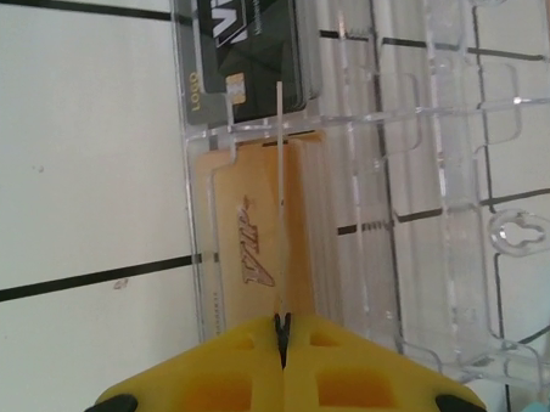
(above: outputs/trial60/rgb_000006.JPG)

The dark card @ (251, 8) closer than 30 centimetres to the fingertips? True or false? true
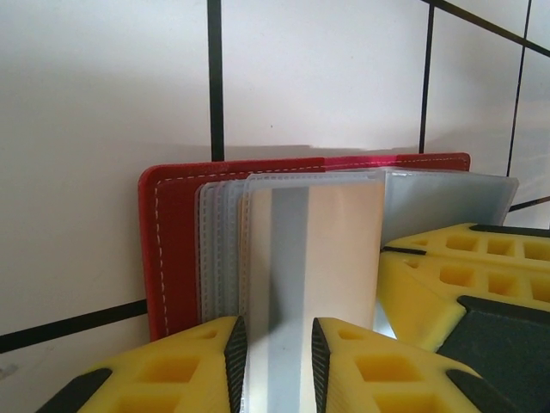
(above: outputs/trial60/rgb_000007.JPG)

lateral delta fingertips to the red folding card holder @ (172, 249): left 3 centimetres
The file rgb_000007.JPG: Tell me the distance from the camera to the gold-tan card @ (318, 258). 11 centimetres
